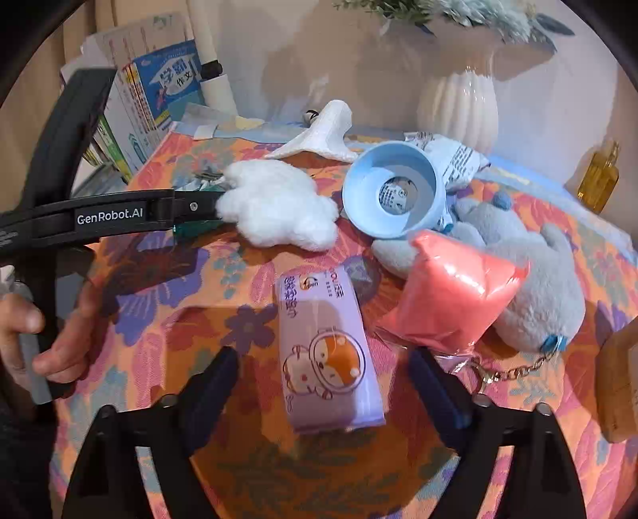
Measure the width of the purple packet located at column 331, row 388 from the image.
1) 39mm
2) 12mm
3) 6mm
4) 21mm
1

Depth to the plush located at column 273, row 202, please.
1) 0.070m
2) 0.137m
2

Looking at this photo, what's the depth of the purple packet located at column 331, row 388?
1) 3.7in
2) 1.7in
1

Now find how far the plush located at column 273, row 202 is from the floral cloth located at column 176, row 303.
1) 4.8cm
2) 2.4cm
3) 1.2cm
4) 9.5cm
4

